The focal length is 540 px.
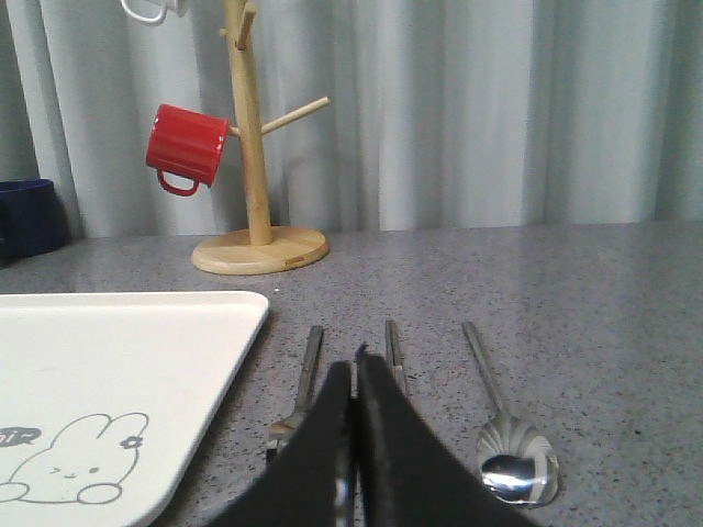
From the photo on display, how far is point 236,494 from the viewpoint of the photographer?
0.828 feet

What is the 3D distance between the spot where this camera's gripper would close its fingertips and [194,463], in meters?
0.192

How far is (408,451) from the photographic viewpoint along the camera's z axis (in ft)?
0.254

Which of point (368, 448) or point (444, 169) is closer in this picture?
point (368, 448)

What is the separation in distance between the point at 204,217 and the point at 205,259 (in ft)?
0.471

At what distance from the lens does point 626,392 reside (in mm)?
318

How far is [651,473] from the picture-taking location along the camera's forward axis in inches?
9.97

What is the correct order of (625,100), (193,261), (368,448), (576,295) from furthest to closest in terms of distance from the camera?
(625,100) → (193,261) → (576,295) → (368,448)

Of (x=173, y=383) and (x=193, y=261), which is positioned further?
(x=193, y=261)

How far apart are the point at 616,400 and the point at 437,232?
374mm

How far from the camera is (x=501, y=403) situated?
1.017ft

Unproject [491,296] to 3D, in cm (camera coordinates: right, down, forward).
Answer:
(12.3, 3.9, 46.3)

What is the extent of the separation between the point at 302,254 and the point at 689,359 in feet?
1.146

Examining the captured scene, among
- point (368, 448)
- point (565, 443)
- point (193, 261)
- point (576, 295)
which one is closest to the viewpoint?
point (368, 448)

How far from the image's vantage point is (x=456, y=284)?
492mm

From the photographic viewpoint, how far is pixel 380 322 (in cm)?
42.2

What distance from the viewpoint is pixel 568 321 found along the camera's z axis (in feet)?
1.351

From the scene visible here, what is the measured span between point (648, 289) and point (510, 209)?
0.230 meters

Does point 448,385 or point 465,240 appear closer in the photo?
point 448,385

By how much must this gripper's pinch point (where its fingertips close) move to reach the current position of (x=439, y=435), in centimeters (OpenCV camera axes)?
(4.6, 6.6, 17.1)

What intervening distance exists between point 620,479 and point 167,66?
0.604 metres

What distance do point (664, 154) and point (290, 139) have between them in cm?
44.6

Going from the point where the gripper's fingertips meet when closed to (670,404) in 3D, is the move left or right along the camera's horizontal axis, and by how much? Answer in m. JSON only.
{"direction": "right", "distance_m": 0.177}

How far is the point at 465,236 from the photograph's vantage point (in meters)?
0.645

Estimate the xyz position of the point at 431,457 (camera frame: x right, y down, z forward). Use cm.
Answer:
(1.2, 2.9, 7.6)

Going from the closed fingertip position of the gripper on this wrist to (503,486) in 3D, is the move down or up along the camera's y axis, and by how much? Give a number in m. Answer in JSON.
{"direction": "down", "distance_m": 0.074}

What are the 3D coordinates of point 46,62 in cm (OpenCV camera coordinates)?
(-36.0, -22.6, 65.3)
